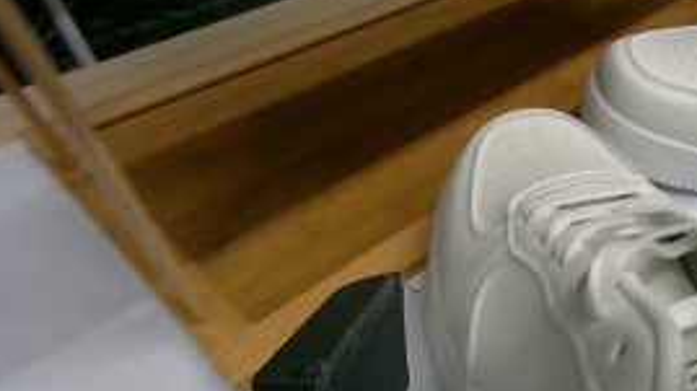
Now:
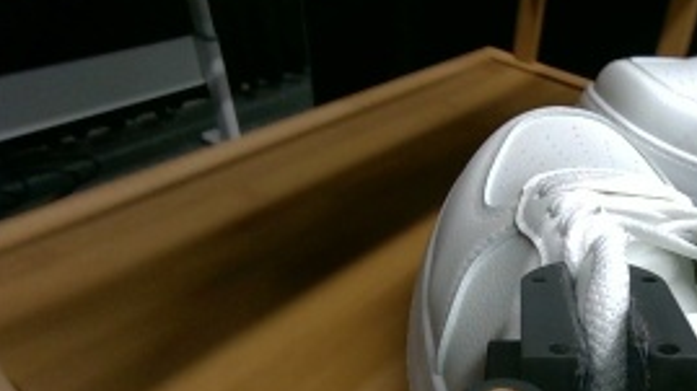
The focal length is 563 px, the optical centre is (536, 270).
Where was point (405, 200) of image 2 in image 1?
out of view
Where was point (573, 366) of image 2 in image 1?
on the gripper
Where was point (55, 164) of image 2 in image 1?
[161, 12]
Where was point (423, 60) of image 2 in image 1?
out of view
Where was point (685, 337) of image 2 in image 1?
on the gripper
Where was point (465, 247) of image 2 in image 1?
moved
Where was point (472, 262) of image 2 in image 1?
moved
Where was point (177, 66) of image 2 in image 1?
out of view
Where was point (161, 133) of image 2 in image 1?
out of view
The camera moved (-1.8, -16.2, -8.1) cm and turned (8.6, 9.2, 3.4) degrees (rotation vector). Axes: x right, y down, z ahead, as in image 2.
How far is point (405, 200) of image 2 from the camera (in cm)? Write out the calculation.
Same point in image 1: out of view, so can't triangulate
Depth by eye ~ 33.7 cm
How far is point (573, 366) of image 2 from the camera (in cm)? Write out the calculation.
Same point in image 1: it moves with the camera, so can't triangulate
Depth by eye ~ 8.1 cm
